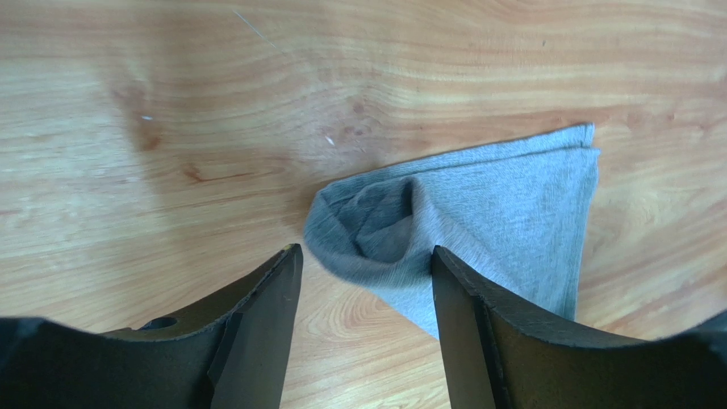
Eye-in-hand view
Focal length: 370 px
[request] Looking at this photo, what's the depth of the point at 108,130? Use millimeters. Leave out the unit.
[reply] 134
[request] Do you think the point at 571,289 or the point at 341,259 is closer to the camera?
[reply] point at 341,259
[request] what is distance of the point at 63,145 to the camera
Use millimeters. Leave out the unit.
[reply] 130
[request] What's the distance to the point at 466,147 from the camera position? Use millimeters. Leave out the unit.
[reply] 210
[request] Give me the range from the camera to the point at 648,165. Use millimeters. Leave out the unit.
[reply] 300
